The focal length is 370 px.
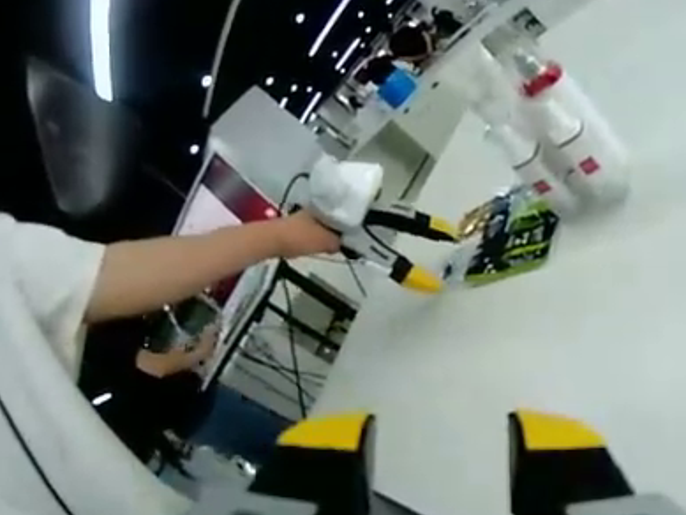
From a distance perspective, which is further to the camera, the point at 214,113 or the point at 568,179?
the point at 214,113

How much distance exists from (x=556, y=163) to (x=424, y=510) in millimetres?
314

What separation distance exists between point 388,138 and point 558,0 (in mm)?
2544

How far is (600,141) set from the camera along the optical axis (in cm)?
23.5

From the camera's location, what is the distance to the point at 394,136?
3.980m

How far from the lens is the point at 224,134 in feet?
15.555

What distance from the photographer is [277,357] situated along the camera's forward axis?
6.253ft

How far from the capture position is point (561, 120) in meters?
0.237

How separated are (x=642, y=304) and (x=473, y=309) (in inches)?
7.61

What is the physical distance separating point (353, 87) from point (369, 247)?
17.002ft

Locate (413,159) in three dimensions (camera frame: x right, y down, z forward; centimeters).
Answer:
(78.2, -112.3, 407.2)

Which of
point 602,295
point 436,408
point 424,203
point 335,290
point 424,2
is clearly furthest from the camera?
point 424,2

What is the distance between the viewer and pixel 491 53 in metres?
0.258

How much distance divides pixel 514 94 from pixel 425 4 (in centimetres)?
576.9

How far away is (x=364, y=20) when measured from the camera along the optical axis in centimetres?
489.2

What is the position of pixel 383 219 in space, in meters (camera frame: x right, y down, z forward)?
(0.050, -0.047, 0.459)

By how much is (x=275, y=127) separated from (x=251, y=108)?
0.498 m

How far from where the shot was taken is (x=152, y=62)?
2.903 metres

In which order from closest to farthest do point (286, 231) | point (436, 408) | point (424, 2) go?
1. point (436, 408)
2. point (286, 231)
3. point (424, 2)

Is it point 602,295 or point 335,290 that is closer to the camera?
point 602,295

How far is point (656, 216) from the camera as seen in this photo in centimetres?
20.7

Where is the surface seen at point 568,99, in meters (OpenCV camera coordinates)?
(0.174, -0.129, 0.236)

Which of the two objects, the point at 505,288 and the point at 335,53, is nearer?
the point at 505,288
